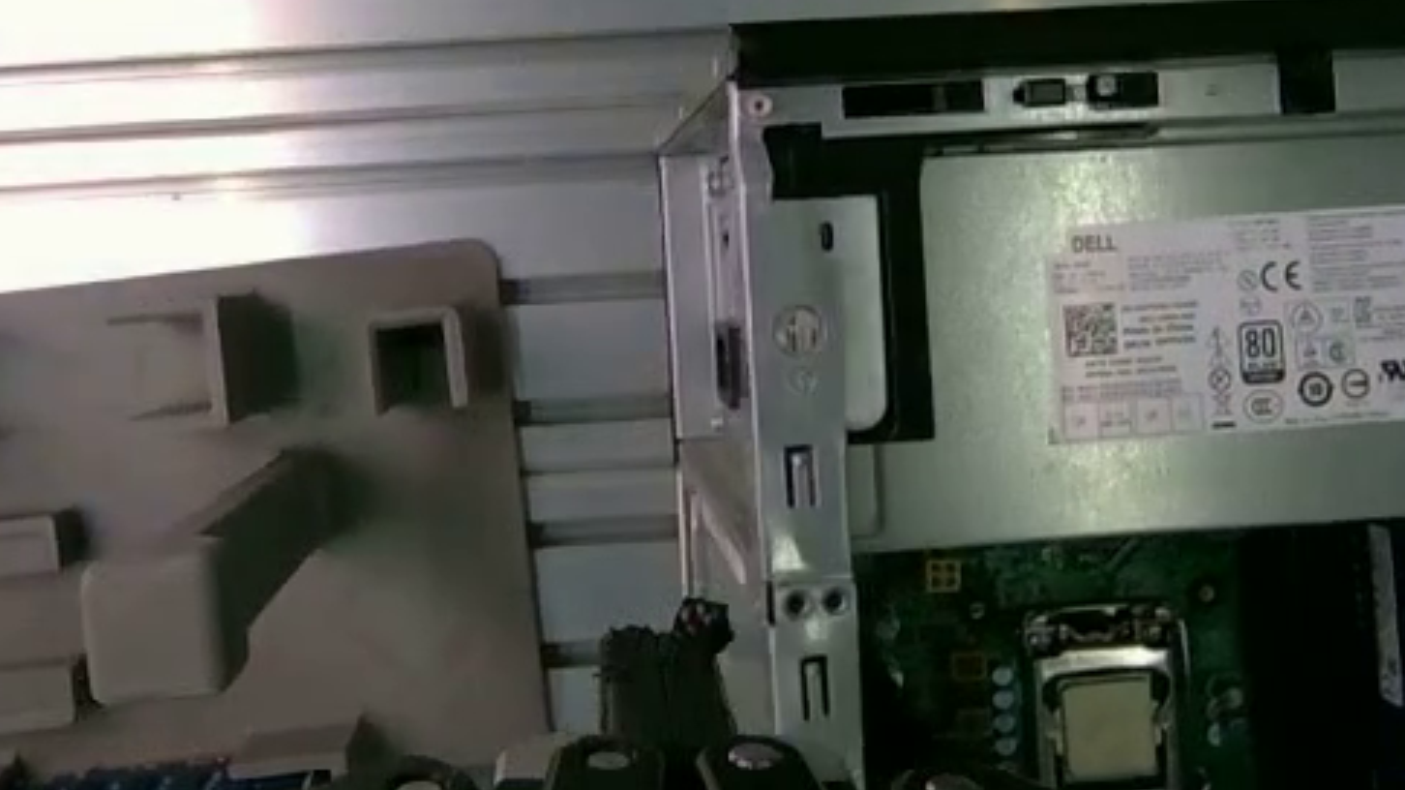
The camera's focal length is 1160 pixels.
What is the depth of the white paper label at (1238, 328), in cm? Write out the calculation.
Real size ~ 4.2 cm
Edge pixels: (1231, 219), (1246, 431)
Apparent size = sqrt((1246 - 1231)**2 + (431 - 219)**2) = 213 px
Distance = focal length * real size / apparent size = 1160 * 4.2 / 213 = 22.9 cm
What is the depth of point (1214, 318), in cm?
22.5
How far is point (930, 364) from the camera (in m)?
0.222
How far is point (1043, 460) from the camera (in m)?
0.223
